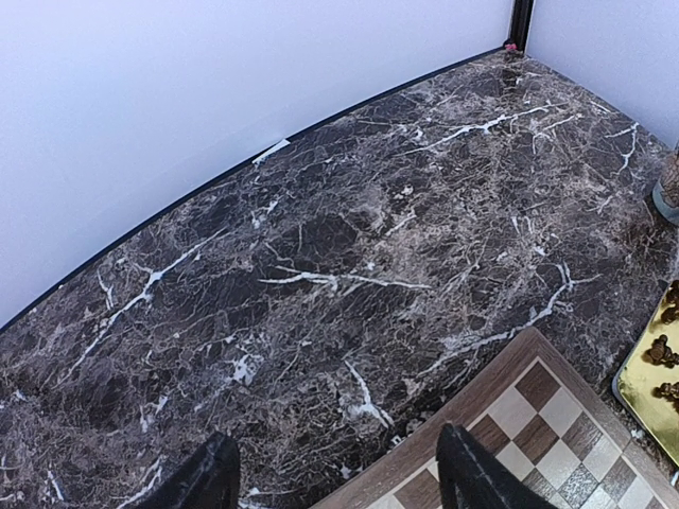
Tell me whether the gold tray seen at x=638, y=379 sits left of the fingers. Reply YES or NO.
NO
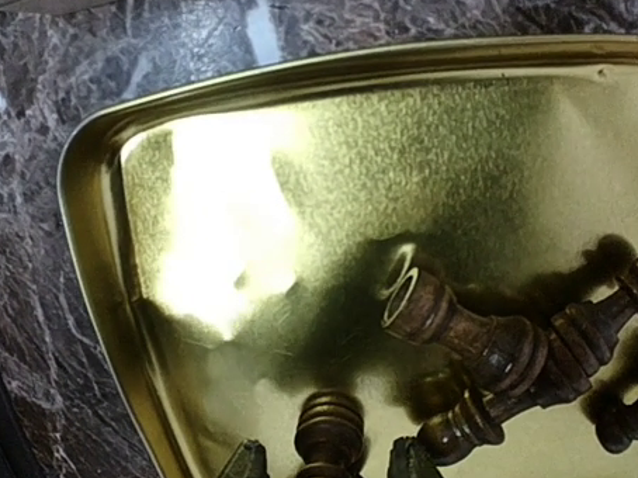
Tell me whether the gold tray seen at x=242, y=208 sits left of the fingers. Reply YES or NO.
YES
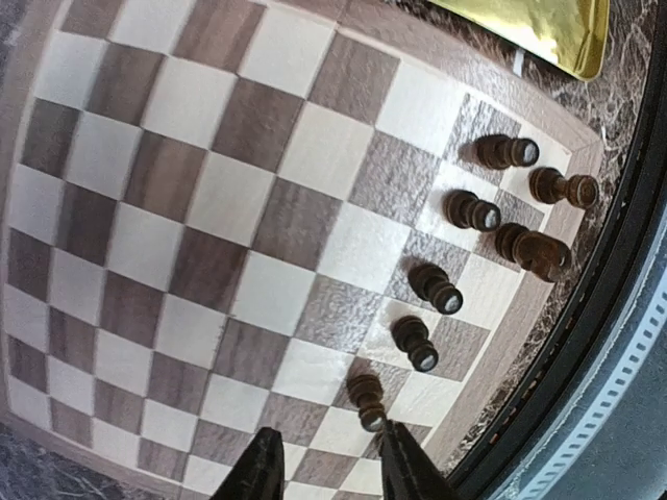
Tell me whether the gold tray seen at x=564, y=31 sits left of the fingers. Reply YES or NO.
NO
